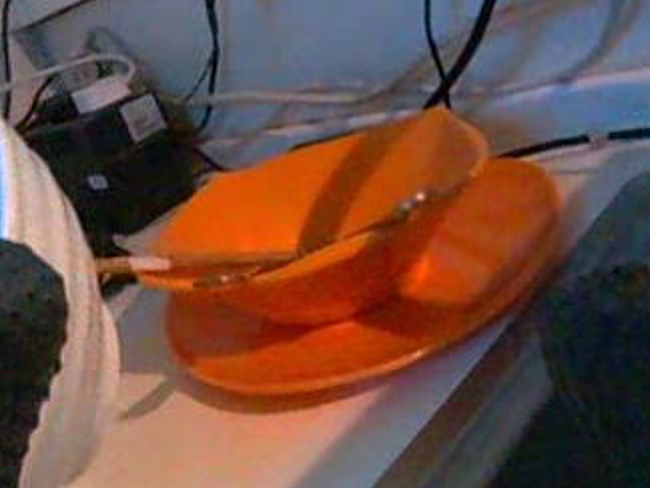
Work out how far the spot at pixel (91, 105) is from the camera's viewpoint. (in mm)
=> Roughly 682 millimeters from the viewpoint.
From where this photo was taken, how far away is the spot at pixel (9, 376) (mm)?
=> I'd estimate 79 millimeters.
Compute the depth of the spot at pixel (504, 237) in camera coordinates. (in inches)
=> Roughly 15.6 inches from the viewpoint.
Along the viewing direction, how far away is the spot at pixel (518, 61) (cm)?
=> Looks like 50.3 centimeters.
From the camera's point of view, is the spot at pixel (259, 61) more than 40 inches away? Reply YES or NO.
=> NO.
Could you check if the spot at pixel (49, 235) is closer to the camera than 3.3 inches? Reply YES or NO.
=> NO.
